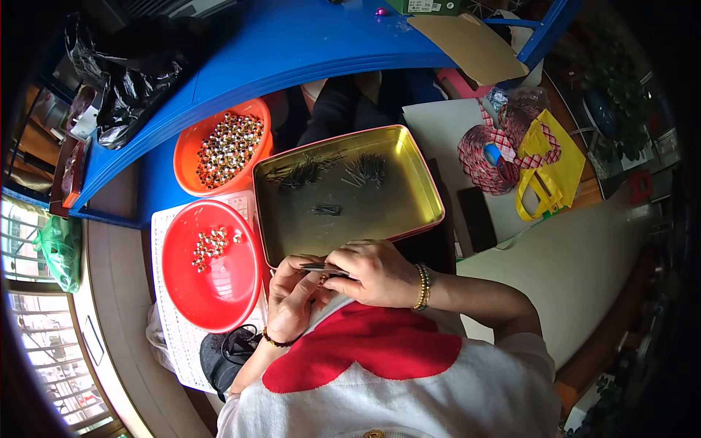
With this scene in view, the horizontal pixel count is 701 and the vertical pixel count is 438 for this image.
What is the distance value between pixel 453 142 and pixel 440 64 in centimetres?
22.8

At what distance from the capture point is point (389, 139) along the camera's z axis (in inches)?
17.16

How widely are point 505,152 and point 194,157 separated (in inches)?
38.38

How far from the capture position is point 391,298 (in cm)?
23.2

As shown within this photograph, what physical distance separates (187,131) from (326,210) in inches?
24.37

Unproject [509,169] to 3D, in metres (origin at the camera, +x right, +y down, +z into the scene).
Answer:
(0.451, -0.138, 0.479)

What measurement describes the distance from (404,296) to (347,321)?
75 mm

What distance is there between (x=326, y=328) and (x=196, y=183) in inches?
24.25

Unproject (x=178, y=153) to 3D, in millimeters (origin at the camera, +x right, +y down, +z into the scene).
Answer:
(-541, -217, 559)

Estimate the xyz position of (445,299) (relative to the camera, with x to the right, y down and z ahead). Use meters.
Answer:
(0.117, 0.093, 0.231)

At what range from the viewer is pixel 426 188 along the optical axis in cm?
39.8

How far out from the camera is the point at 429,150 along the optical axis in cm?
55.9

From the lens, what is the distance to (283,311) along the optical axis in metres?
0.24

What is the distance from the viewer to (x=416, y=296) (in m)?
0.23

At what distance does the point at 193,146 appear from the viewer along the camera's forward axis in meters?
0.62

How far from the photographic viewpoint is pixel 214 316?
45.0 centimetres

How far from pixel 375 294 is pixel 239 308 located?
43.9 cm

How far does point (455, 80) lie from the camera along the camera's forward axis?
0.99 metres
